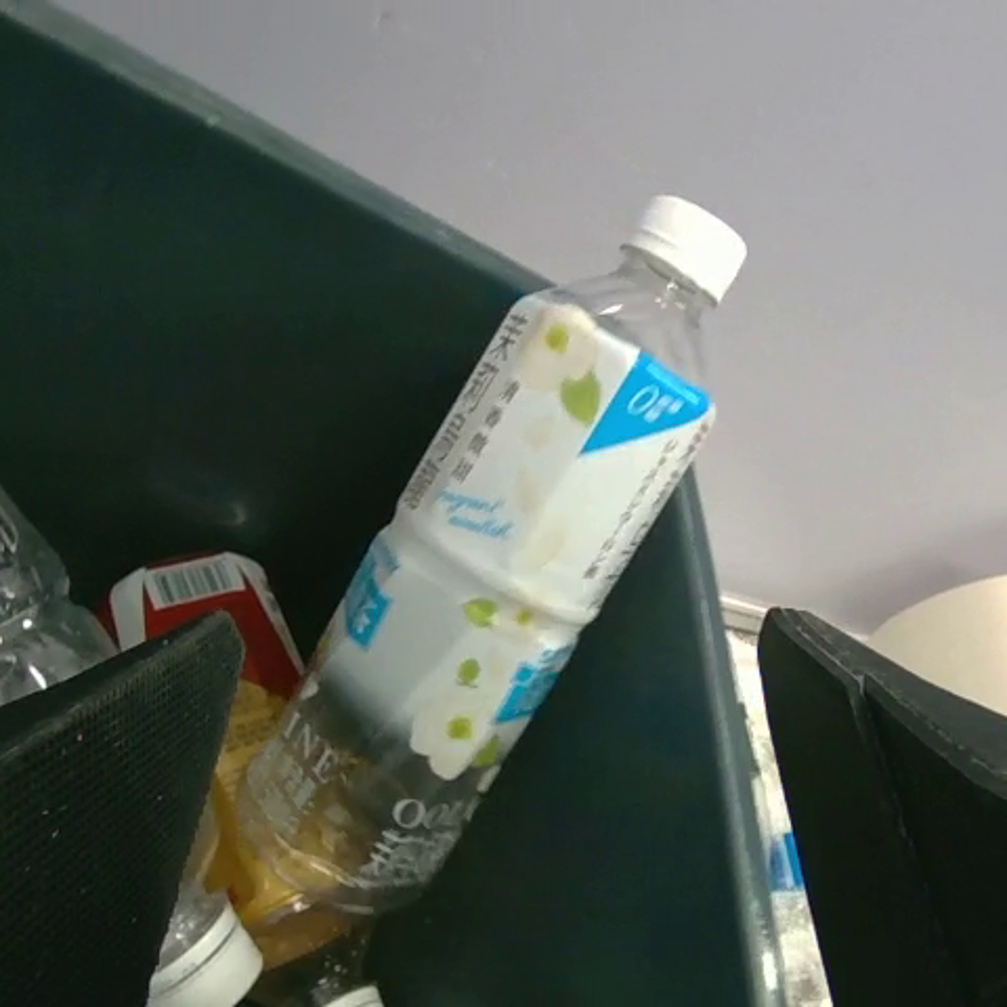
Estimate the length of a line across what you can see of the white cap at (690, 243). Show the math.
Physical size: about 2.8 cm
Edges: (643, 215), (737, 271)
Size in the image = sqrt((737 - 643)^2 + (271 - 215)^2) = 109 px
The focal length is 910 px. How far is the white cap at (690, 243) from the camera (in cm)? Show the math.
Distance = focal length * physical size / size in the image = 910 * 2.8 / 109 = 23.4 cm
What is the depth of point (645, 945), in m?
0.224
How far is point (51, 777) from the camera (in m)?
0.092
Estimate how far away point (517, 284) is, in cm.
27.0
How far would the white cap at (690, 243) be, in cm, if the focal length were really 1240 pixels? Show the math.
Distance = focal length * physical size / size in the image = 1240 * 2.8 / 109 = 31.9 cm
